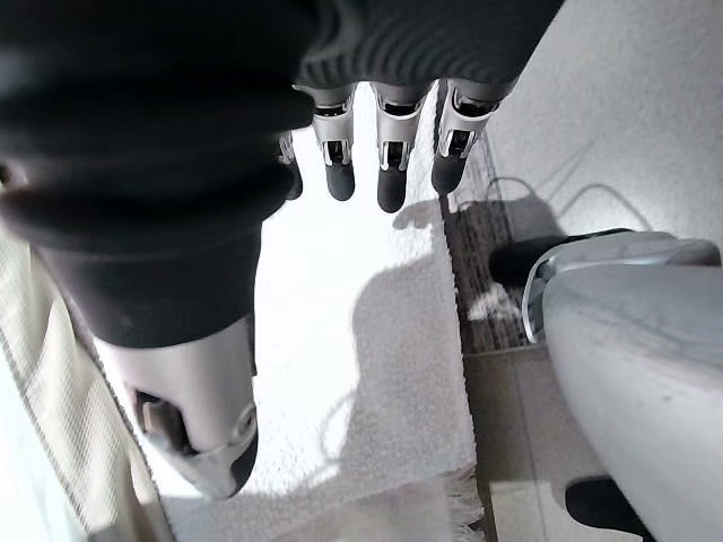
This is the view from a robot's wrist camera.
Q1. the depth at the surface at column 588, row 70?
A. 359 mm
B. 536 mm
A1. B

Q2. How far is the surface at column 551, row 209 from where the picture was taken?
A. 570 mm
B. 267 mm
A2. A

Q3. What's the depth to the surface at column 165, row 256?
A. 37 mm
B. 9 mm
C. 73 mm
D. 18 mm
A3. C

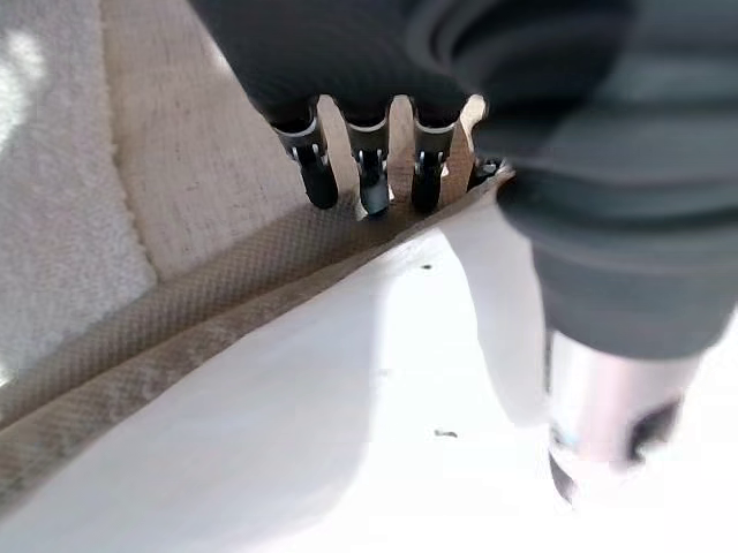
Q4. the depth at the surface at column 165, row 298?
A. 70 mm
B. 101 mm
C. 215 mm
D. 148 mm
A4. D

Q5. How far is the surface at column 564, row 199 from where the picture was taken?
A. 130 mm
B. 273 mm
C. 62 mm
A5. C

Q6. What's the depth to the surface at column 705, row 285?
A. 109 mm
B. 63 mm
C. 36 mm
A6. B

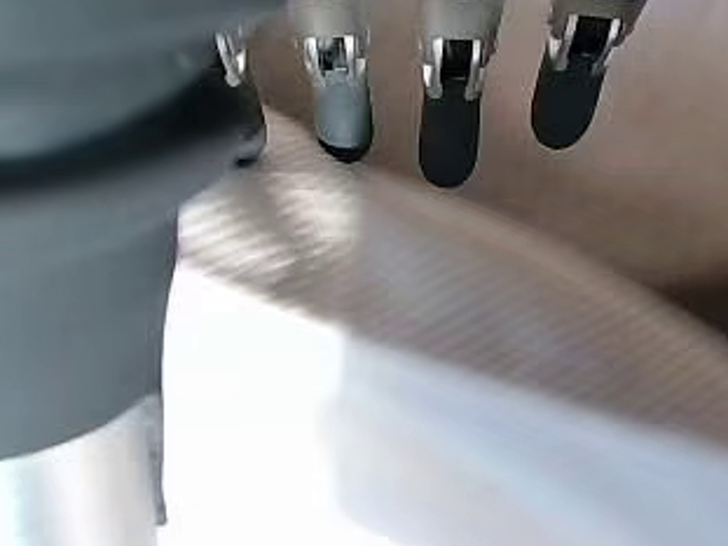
Q7. the depth at the surface at column 136, row 64?
A. 100 mm
B. 145 mm
C. 69 mm
D. 210 mm
A7. C

Q8. How far is the surface at column 108, row 158 from where the picture was taken?
A. 70 mm
B. 43 mm
A8. A

Q9. What's the depth to the surface at column 47, row 174?
A. 31 mm
B. 67 mm
C. 14 mm
A9. B

